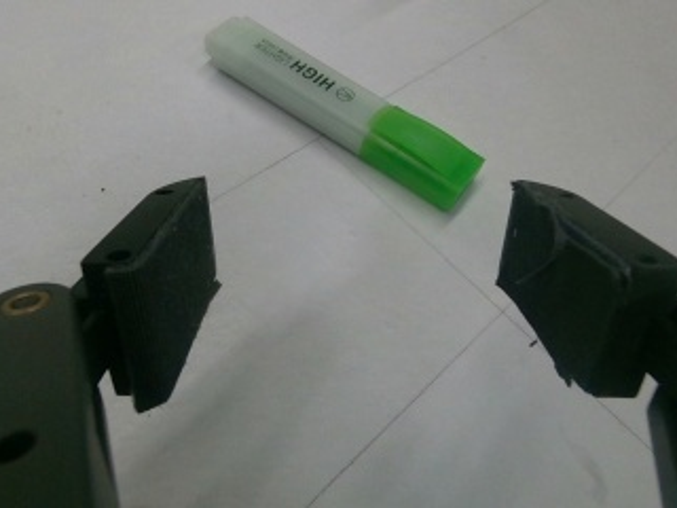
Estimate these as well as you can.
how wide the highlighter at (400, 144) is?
23 millimeters

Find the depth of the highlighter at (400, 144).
161 millimeters

